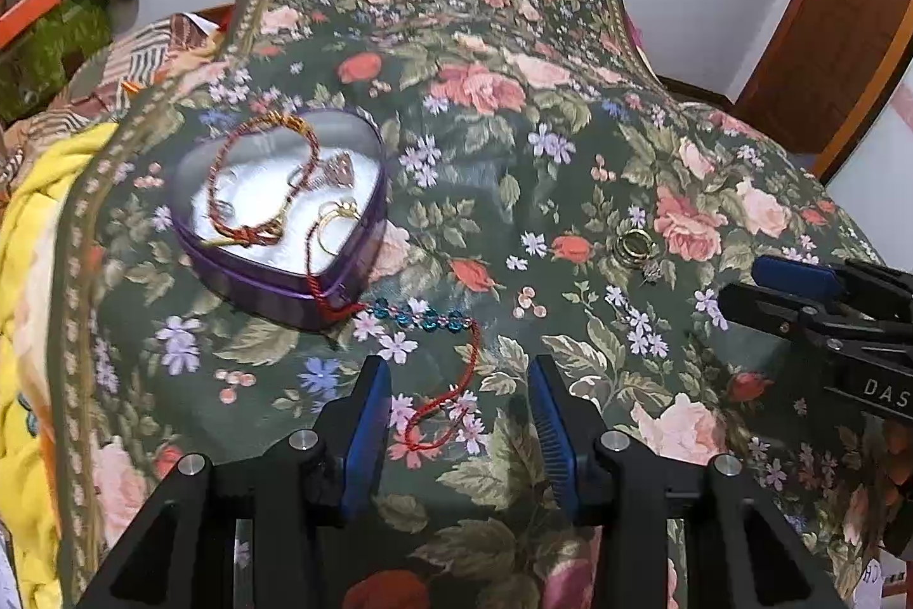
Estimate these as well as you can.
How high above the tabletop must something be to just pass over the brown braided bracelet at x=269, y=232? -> around 1.6 inches
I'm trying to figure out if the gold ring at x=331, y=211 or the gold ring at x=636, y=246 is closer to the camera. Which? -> the gold ring at x=331, y=211
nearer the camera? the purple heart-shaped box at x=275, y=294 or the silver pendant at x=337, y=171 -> the purple heart-shaped box
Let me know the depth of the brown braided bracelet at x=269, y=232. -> around 5.3 inches
